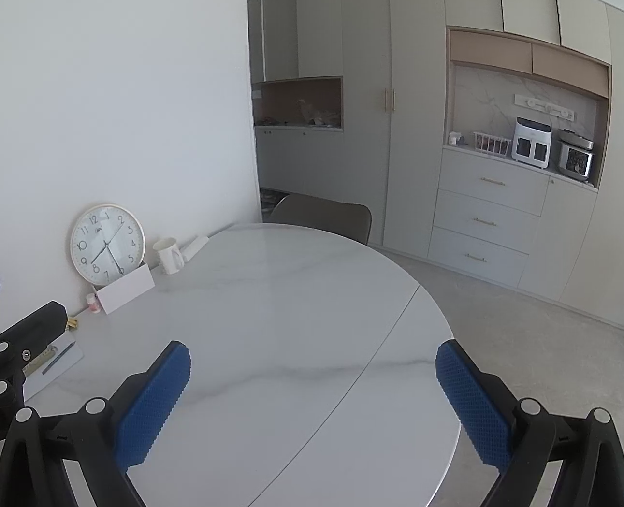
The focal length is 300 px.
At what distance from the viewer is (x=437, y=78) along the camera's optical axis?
1.62 metres

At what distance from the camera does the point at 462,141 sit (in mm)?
1909

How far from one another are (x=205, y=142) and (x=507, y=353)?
1.91 meters

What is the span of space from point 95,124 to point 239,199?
0.67m

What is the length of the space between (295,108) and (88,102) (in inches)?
87.19

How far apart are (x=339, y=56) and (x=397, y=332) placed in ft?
7.08

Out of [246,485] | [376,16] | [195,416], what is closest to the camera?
[246,485]

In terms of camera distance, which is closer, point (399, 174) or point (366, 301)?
point (366, 301)

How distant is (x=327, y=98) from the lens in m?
2.30

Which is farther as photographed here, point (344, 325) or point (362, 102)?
point (362, 102)

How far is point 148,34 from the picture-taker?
63.7 cm

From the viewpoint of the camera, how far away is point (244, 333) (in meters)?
0.68

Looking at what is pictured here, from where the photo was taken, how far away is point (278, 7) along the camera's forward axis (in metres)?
2.06

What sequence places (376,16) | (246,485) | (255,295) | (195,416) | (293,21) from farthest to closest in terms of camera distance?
(293,21)
(376,16)
(255,295)
(195,416)
(246,485)

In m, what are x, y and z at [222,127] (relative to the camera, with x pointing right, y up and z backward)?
(-0.339, 0.479, -1.021)

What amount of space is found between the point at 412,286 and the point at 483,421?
79.3cm

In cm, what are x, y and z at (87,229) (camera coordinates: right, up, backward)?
(-62.0, 7.0, -64.8)

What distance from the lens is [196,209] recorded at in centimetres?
102.2

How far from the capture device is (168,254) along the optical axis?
0.87 metres

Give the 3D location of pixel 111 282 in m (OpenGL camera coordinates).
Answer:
(-0.570, -0.080, -0.701)

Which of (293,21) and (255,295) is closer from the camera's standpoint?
(255,295)

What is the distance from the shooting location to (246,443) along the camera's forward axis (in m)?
0.44

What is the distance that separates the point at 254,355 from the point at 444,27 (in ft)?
7.11
